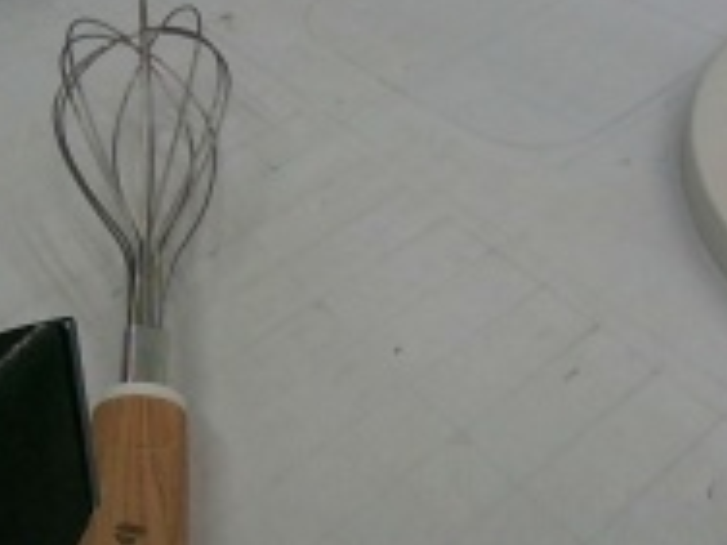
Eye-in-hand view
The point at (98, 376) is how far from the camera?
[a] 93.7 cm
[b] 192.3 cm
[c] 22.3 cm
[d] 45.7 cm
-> c
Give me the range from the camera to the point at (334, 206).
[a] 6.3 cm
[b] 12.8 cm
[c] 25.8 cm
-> c
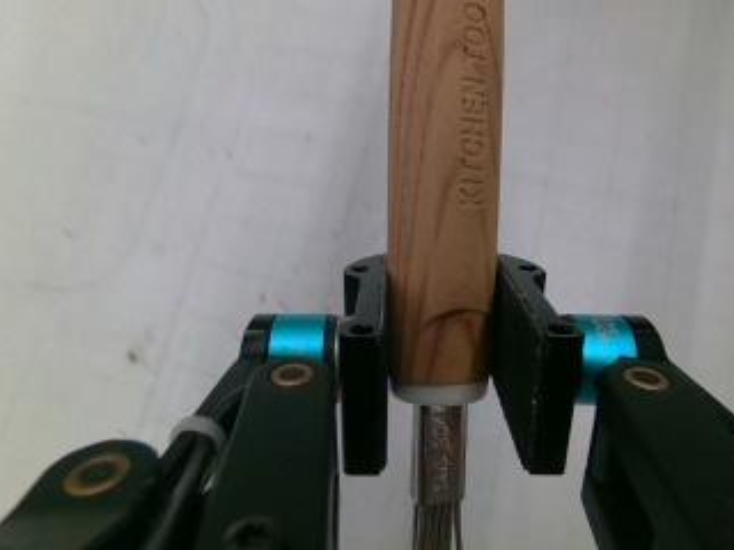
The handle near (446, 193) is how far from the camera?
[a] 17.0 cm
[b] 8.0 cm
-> b
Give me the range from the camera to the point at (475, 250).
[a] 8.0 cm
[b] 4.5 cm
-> a
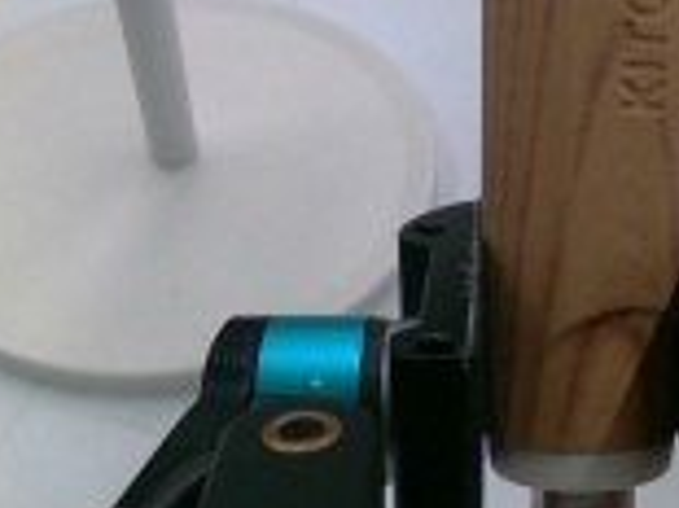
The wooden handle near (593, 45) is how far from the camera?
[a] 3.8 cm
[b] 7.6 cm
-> b
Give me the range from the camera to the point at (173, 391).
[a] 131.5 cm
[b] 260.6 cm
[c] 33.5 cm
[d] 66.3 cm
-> c
